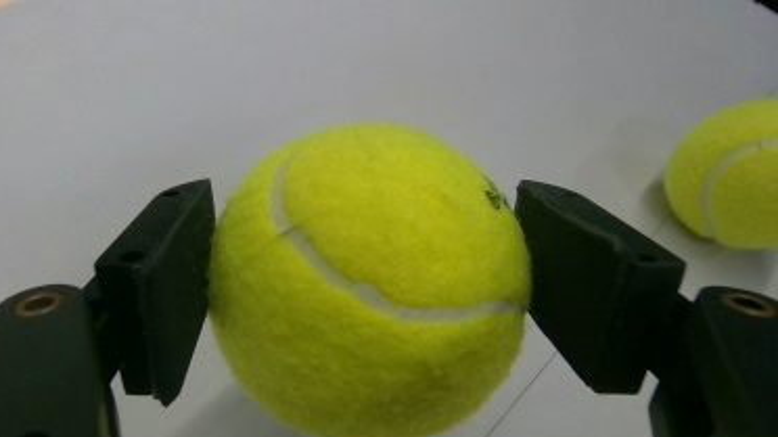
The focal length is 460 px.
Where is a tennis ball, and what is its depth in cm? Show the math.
Position in the image: (720, 176)
Edges: (721, 111), (721, 241)
Span in pixels = 241 − 111 = 130 px
Physical span ≈ 5.8 cm
Depth = focal length × physical span ÷ span in pixels = 460 × 5.8 ÷ 130 = 20.5 cm
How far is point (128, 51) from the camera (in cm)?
23.0
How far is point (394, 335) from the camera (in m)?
0.064
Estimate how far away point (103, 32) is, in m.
0.235
